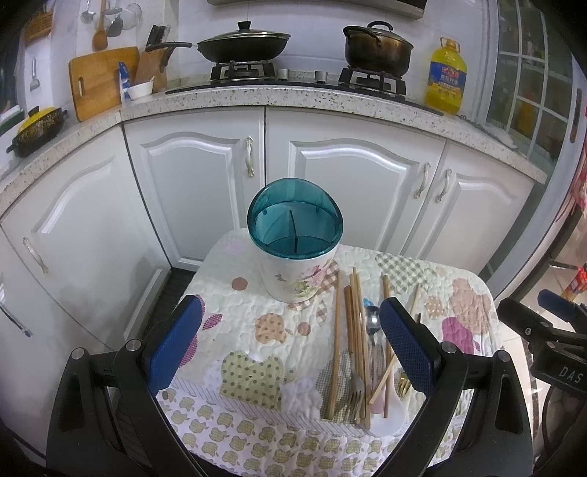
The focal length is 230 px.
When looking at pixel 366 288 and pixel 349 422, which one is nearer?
pixel 349 422

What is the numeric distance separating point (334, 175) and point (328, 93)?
20.9 cm

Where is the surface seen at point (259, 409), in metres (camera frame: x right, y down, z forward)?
(-0.037, 0.200, 0.211)

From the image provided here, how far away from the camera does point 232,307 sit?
12.50 inches

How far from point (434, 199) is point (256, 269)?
51.0cm

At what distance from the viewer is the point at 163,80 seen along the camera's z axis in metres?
0.673

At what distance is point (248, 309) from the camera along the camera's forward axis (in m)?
0.317

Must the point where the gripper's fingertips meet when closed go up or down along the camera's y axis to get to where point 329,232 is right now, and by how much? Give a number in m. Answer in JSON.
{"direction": "up", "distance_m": 0.044}

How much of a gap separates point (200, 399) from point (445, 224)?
73.8 cm

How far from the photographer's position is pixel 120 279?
58.5 cm

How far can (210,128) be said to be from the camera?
1.578 feet

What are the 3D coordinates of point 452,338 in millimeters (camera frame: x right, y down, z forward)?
(264, 160, 274)

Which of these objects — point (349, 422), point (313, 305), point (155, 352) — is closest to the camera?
point (155, 352)

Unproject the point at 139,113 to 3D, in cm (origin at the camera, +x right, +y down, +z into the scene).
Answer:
(-39.9, -33.6, 42.9)

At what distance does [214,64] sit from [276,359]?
3.811 ft

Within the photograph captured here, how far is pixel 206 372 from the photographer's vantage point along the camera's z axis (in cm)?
24.0

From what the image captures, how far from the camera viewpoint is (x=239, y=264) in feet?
1.247

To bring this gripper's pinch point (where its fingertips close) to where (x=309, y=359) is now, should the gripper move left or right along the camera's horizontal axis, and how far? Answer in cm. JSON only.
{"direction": "right", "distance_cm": 2.5}

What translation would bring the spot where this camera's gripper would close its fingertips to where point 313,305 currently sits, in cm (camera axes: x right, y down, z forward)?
(3.5, 6.2, 19.7)

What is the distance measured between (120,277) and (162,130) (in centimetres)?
48.0

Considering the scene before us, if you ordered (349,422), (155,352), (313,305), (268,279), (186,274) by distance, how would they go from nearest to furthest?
(155,352) → (349,422) → (268,279) → (313,305) → (186,274)

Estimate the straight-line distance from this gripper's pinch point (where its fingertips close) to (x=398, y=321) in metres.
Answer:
0.064

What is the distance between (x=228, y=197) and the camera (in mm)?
620

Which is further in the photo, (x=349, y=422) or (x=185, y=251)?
(x=185, y=251)

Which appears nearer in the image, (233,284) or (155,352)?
(155,352)

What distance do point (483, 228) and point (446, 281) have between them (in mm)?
421

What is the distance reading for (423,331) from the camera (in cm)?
7.7
